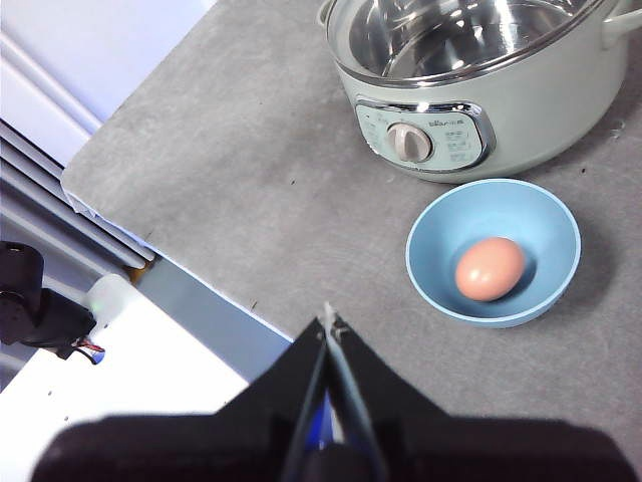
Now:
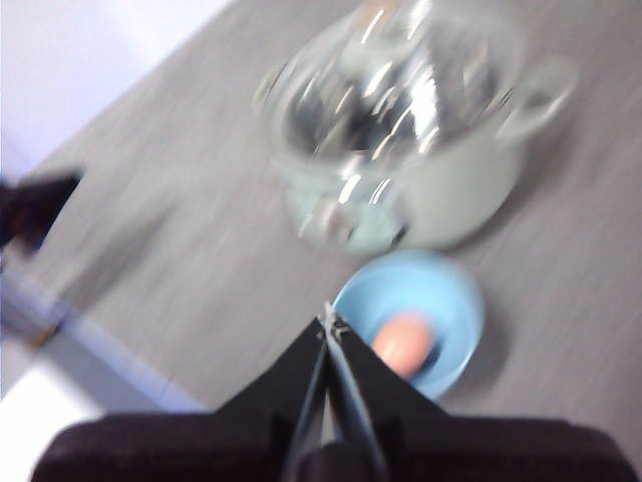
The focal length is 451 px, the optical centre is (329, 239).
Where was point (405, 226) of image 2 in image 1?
[491, 145]
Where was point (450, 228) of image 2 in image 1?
[544, 143]
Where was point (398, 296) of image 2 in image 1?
[483, 222]
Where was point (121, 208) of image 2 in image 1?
[195, 148]
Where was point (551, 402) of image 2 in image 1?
out of view
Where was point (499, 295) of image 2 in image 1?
[600, 217]
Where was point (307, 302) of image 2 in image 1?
[383, 233]
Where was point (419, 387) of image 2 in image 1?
[508, 315]
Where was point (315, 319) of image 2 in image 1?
on the gripper
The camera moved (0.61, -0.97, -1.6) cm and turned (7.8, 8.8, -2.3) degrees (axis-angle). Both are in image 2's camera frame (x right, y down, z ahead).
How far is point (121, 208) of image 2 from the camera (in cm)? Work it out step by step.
Same point in image 1: (195, 148)
Lens distortion: small
Corrected for the turn = (195, 148) rotated by (-7.8, -8.8, 2.3) degrees = (122, 200)
Parallax in y = 200 − 208 = -8 px, too small to triangulate
Depth ≈ 65.6 cm
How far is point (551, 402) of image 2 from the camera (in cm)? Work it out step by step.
Same point in image 1: out of view, so can't triangulate
Depth ≈ 34.3 cm
